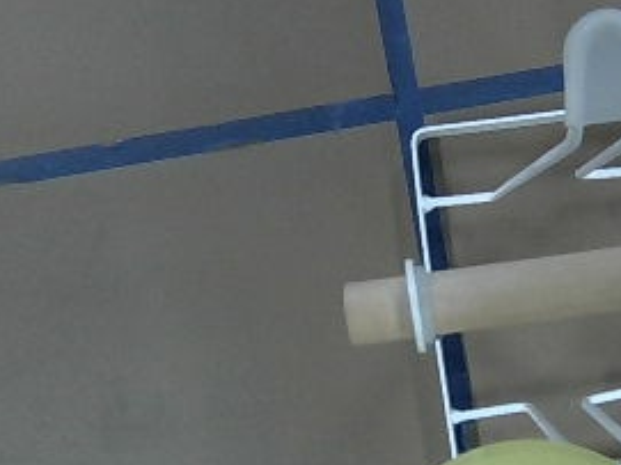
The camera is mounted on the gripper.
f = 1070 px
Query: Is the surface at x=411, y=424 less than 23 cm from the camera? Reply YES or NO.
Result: NO.
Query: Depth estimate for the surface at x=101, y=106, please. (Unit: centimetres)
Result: 41.7 cm.
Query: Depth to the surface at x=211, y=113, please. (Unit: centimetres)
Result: 41.0 cm.
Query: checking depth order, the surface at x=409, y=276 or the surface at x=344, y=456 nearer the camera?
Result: The surface at x=409, y=276.
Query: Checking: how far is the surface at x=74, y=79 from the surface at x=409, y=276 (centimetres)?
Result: 23.8 cm.
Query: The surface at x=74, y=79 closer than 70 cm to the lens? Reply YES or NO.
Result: YES.
